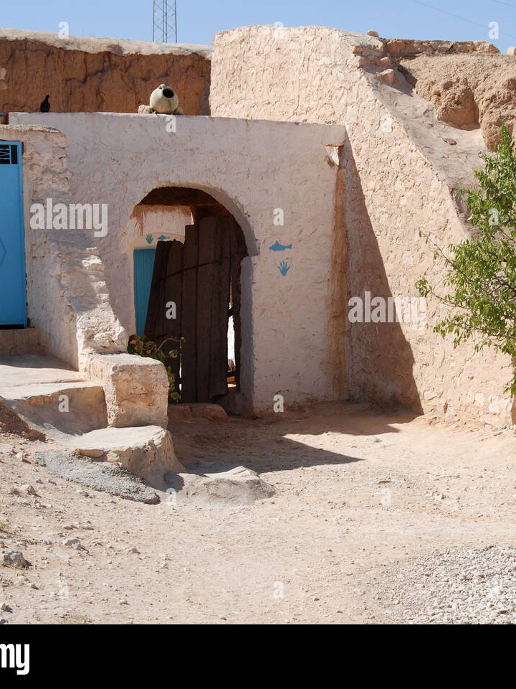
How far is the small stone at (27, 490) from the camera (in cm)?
628.1
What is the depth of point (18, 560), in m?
5.062
